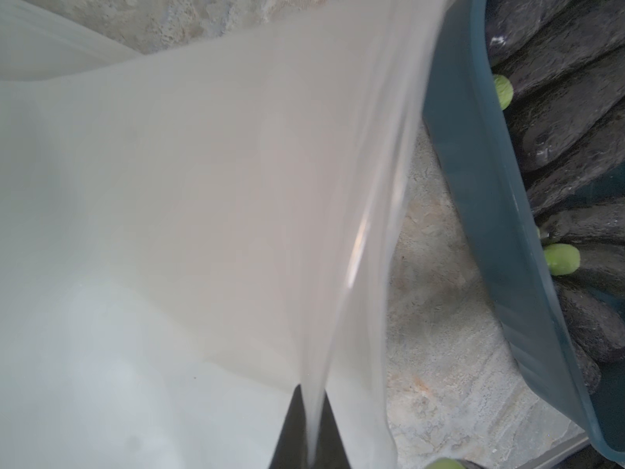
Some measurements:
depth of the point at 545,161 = 0.19 m.
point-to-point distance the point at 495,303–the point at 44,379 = 0.31 m.
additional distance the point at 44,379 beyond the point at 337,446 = 0.07 m.
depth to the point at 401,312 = 0.21 m.
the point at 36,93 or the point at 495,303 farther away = The point at 495,303.
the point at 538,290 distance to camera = 0.16 m.
